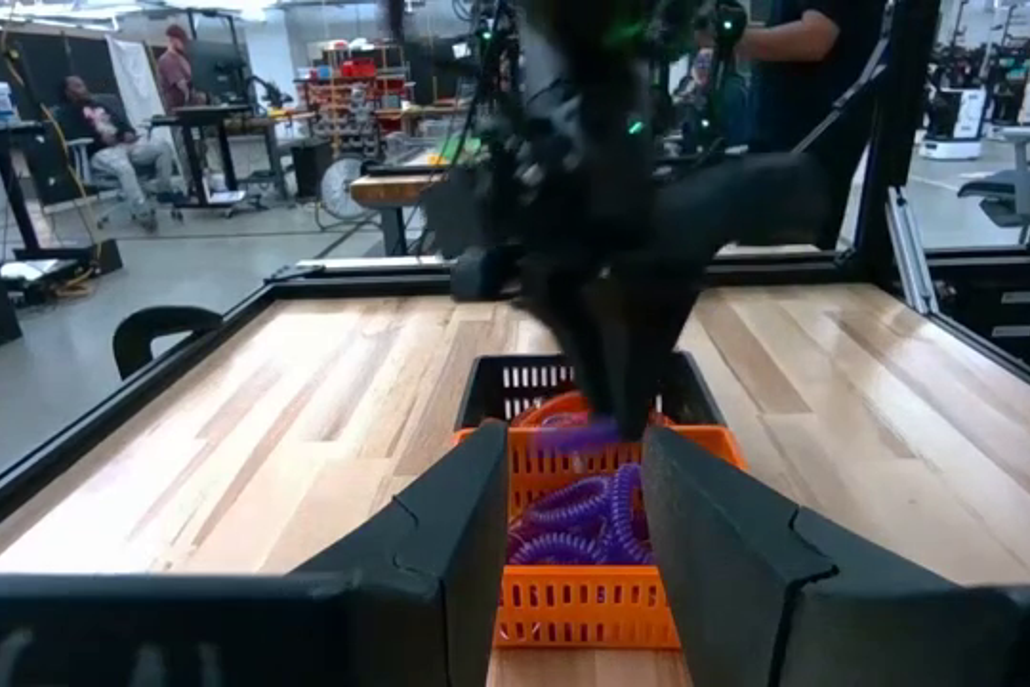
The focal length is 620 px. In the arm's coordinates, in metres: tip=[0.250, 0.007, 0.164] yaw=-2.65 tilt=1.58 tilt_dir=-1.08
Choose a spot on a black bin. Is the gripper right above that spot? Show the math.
Black bin: at (515, 382)
Going straight down, the gripper lands: below the image
Gap right in the image ≈ -0.027 m
Gap up in the image ≈ 0.337 m
Image right, in the arm's axes = (cos(yaw), sin(yaw)) = (cos(-2.65), sin(-2.65)) = (-0.882, -0.472)
Image up, in the arm's axes = (-sin(yaw), cos(yaw)) = (0.472, -0.882)
Move = gap right × image right + gap up × image up = -0.027 × (-0.882, -0.472) + 0.337 × (0.472, -0.882) = (0.183, -0.284) m
New position = tip + move = (0.250, 0.007) + (0.183, -0.284) = (0.433, -0.277) m
Length of the move = √(0.183² + (-0.284)²) = 0.338 m
Lined up (within 0.02 m)? 0.338 ≥ 0.02, so no
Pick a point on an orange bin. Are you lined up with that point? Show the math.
Orange bin: at (592, 607)
Going straight down, the gripper lands: below the image
Gap right in the image ≈ 0.010 m
Gap up in the image ≈ 0.118 m
Image right, in the arm's axes = (cos(yaw), sin(yaw)) = (cos(-2.65), sin(-2.65)) = (-0.882, -0.472)
Image up, in the arm's axes = (-sin(yaw), cos(yaw)) = (0.472, -0.882)
Move = gap right × image right + gap up × image up = 0.010 × (-0.882, -0.472) + 0.118 × (0.472, -0.882) = (0.047, -0.109) m
New position = tip + move = (0.250, 0.007) + (0.047, -0.109) = (0.297, -0.102) m
Length of the move = √(0.047² + (-0.109)²) = 0.119 m
Lined up (within 0.02 m)? 0.119 ≥ 0.02, so no
